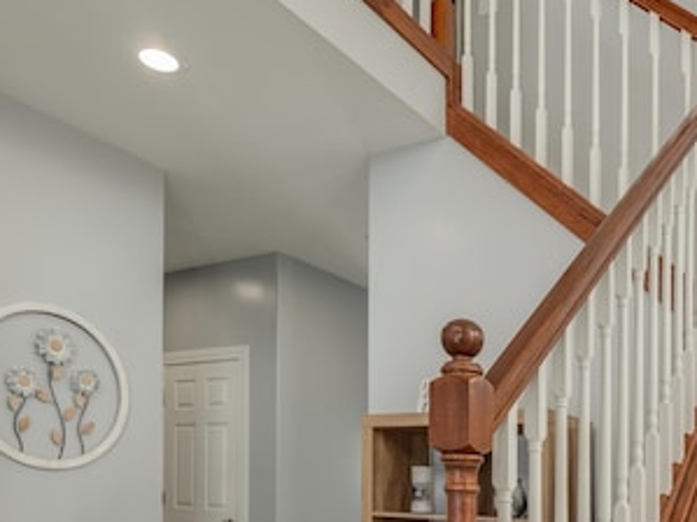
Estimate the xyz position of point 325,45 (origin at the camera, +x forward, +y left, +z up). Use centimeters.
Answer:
(326, 7, 68)

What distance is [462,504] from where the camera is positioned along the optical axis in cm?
167

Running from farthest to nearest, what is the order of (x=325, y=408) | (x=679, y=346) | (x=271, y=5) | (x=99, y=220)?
(x=325, y=408), (x=99, y=220), (x=271, y=5), (x=679, y=346)

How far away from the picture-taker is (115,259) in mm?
4610

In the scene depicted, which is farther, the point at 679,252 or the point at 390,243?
the point at 390,243

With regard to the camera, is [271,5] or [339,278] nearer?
[271,5]

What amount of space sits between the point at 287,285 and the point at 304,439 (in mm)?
905

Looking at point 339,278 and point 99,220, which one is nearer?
point 99,220

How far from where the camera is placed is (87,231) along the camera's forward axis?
451 centimetres

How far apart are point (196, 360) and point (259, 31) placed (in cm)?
360

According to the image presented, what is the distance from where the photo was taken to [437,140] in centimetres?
384

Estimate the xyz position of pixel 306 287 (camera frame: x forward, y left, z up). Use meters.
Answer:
(6.12, 0.24, -0.16)

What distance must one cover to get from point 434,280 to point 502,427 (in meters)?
2.09

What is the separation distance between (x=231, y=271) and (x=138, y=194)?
1.65m

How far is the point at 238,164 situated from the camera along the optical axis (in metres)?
4.55

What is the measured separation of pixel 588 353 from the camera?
196cm

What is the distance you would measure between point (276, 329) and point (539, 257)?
2.73 metres

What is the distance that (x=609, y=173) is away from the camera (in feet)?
13.6

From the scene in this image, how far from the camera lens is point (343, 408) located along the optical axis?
6.29 m

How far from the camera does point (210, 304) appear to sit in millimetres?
6465

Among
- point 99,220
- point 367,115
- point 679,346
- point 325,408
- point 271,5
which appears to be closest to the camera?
point 679,346

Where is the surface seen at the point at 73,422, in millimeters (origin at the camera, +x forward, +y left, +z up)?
(4359, 1122, -668)

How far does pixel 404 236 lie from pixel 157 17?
125 cm
